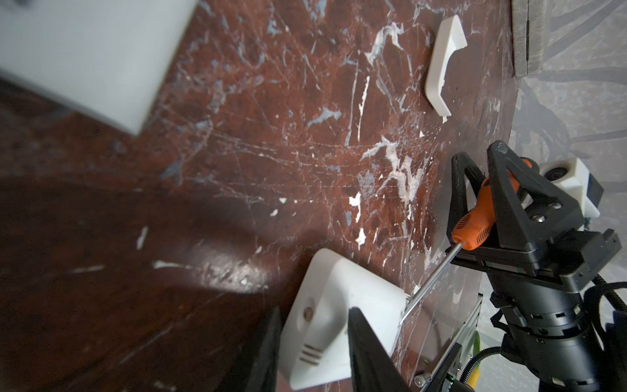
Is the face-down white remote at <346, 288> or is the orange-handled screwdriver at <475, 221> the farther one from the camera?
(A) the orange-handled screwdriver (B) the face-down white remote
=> (A) the orange-handled screwdriver
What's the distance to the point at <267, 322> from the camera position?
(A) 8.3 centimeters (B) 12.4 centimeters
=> (A) 8.3 centimeters
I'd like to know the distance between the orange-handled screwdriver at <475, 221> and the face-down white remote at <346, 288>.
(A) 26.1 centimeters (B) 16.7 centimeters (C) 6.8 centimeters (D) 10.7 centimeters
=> (B) 16.7 centimeters
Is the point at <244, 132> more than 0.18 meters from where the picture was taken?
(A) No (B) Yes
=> (A) No
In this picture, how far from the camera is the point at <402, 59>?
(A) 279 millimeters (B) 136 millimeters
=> (B) 136 millimeters
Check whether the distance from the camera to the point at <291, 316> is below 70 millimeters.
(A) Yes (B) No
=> (B) No
